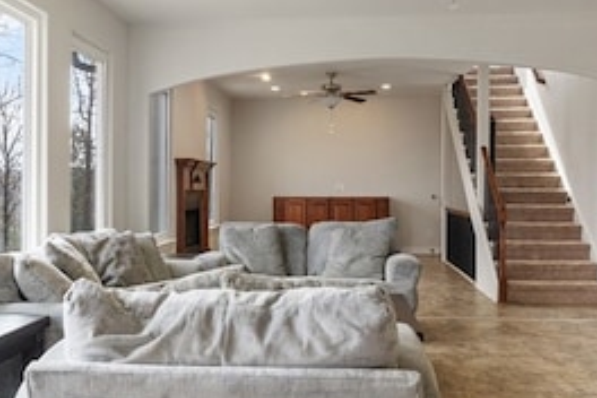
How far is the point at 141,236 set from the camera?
16.1 ft

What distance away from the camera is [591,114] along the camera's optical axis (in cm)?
721

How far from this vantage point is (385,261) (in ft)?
18.4

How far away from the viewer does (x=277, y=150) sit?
11.9m

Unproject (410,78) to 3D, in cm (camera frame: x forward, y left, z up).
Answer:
(955, -157, 173)

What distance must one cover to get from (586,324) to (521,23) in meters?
2.69

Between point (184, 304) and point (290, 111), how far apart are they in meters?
9.82

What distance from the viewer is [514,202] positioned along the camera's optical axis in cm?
800

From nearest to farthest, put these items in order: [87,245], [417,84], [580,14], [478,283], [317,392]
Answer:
[317,392] → [87,245] → [580,14] → [478,283] → [417,84]

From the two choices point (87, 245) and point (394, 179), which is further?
point (394, 179)

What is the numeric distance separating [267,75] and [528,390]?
19.2ft

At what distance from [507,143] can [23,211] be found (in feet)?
21.3

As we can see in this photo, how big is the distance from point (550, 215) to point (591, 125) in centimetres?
116

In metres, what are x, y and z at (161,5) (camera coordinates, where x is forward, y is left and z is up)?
(5.59, 1.16, 1.65)

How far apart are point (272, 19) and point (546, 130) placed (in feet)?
14.7

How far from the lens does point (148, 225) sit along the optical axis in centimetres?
651

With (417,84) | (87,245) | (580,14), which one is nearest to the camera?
(87,245)

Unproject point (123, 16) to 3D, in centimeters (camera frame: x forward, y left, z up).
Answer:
(598, 160, 166)

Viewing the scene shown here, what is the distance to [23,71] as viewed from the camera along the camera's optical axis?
173 inches

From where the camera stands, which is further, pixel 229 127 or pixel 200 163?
pixel 229 127

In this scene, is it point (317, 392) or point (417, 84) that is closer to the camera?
point (317, 392)

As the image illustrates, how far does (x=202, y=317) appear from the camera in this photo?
83.8 inches

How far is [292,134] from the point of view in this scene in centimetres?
1183
